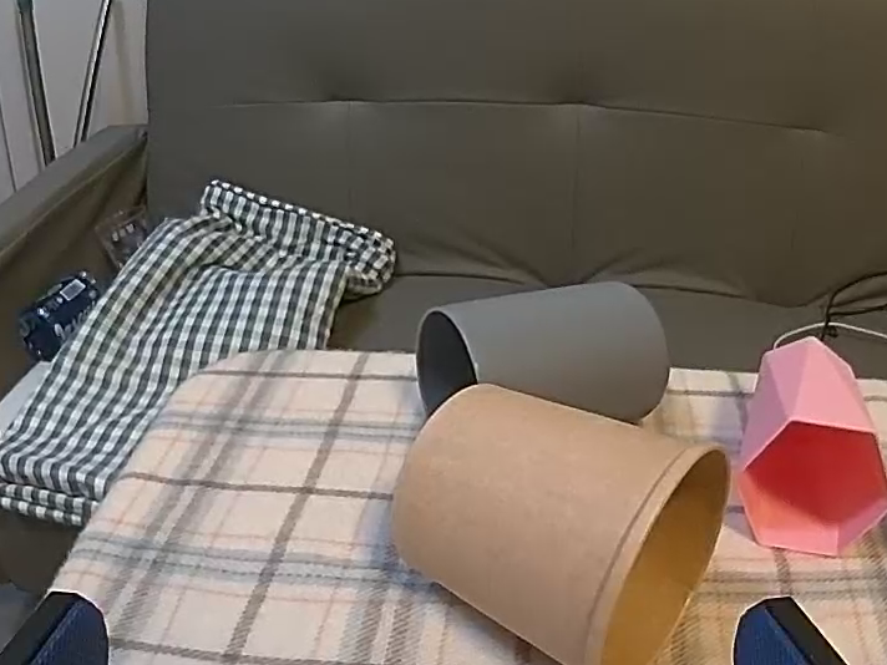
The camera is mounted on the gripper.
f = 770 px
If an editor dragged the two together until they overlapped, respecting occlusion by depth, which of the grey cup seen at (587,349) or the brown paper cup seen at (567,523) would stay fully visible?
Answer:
the brown paper cup
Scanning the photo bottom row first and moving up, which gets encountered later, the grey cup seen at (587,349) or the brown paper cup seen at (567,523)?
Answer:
the grey cup
